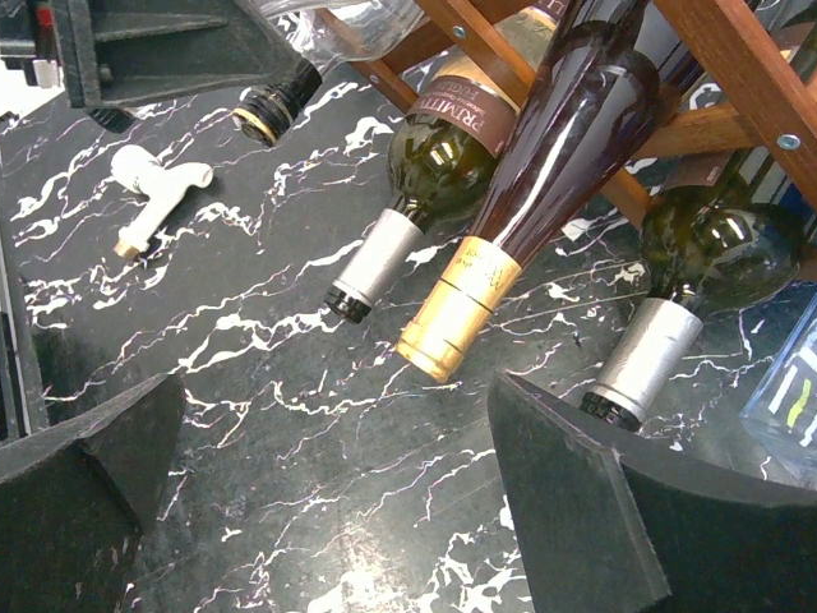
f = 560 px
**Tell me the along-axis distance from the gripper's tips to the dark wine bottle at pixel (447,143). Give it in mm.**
Roughly 195 millimeters.

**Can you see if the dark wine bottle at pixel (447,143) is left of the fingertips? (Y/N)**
N

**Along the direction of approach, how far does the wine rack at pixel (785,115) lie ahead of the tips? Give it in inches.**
Around 4.1 inches forward.

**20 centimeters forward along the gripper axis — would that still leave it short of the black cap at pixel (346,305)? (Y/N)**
N

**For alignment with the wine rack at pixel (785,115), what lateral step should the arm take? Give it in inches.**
Maybe 6.7 inches to the right.

